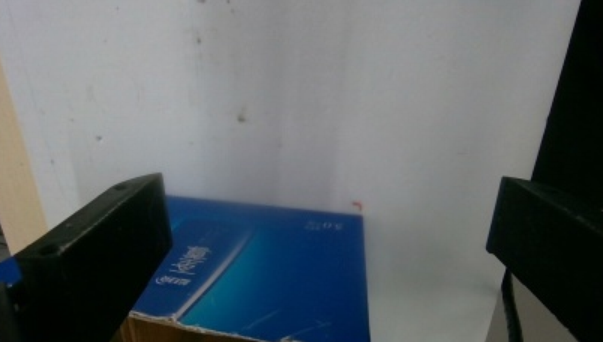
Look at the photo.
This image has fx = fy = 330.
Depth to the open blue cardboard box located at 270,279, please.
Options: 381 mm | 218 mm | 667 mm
218 mm
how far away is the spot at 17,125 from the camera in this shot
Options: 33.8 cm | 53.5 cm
33.8 cm
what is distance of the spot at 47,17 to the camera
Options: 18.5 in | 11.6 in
11.6 in
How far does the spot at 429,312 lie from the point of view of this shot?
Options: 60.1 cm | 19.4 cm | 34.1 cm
34.1 cm
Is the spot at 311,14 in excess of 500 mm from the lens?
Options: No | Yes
No
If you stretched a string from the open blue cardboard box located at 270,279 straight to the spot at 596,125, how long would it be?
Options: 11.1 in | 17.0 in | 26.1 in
11.1 in
